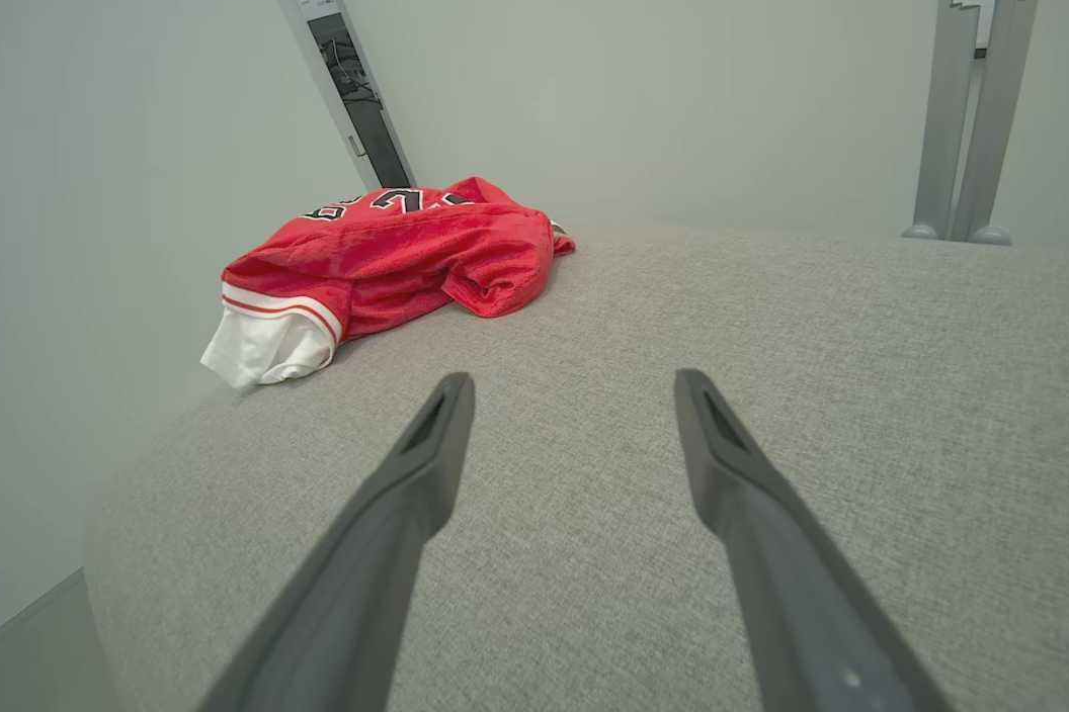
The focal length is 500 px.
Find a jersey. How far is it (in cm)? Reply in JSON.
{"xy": [385, 262], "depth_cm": 38.7}
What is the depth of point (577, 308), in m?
0.353
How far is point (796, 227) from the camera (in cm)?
67.8
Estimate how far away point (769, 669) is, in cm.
6.5
